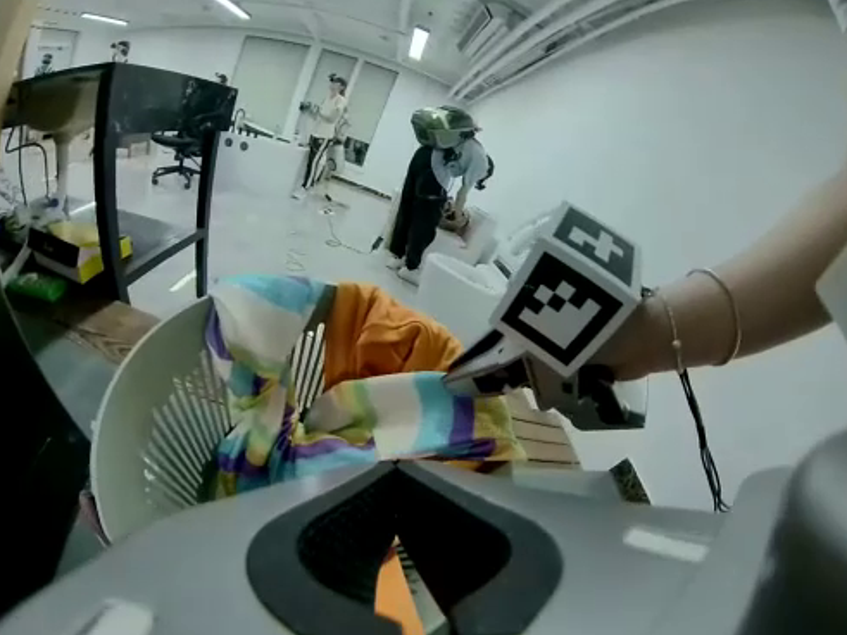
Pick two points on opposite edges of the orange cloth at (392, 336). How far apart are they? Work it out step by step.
Physical span ≈ 16.5 cm
Edges: (326, 336), (454, 336)
Span in pixels = 454 - 326 = 128 px
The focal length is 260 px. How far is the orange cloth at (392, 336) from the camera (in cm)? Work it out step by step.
Depth = focal length × physical span / span in pixels = 260 × 16.5 / 128 = 33.5 cm
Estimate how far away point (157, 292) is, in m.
0.929
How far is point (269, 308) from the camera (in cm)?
25.8
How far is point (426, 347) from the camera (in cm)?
31.7
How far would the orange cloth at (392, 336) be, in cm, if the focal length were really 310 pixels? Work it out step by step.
Depth = focal length × physical span / span in pixels = 310 × 16.5 / 128 = 40.0 cm
